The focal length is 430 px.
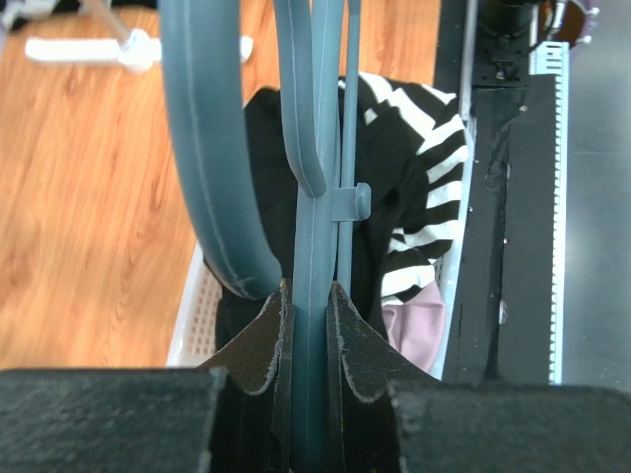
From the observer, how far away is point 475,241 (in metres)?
0.514

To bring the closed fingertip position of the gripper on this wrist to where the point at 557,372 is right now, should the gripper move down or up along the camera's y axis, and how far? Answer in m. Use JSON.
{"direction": "down", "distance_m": 0.128}

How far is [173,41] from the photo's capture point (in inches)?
2.29

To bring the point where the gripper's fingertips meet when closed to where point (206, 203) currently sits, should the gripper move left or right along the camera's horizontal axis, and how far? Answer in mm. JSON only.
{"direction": "left", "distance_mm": 17}

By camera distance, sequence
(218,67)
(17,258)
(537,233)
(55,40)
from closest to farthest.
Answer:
1. (218,67)
2. (537,233)
3. (17,258)
4. (55,40)

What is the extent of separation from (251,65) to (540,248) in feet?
1.521

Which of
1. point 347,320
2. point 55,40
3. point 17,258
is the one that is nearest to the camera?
point 347,320

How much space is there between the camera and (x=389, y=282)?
0.349 meters

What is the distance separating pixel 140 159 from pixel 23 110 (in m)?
0.237

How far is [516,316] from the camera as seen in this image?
0.483 metres

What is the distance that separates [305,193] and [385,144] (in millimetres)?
310

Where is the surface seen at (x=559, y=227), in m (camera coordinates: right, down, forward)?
(0.287, -0.010, 0.501)

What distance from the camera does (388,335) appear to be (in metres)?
0.384

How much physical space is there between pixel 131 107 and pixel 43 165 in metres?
0.160

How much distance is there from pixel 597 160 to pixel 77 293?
69.2 cm

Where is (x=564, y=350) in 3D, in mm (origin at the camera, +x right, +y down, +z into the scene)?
(275, 126, 468)

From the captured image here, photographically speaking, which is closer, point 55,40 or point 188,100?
point 188,100

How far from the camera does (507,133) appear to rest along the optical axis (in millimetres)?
538

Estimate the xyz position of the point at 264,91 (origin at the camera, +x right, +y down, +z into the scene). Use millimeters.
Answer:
(-52, -148, 437)

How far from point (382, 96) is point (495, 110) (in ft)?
0.683

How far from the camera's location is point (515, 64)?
1.818 ft

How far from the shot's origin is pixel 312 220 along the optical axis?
0.127m

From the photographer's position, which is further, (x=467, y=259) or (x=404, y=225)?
(x=467, y=259)

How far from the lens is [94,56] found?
65.7 cm

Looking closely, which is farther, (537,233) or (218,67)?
(537,233)

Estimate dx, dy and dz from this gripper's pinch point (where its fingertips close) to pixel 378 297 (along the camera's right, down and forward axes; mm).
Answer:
(52, 30, 198)

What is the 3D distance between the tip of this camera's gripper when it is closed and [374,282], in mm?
215
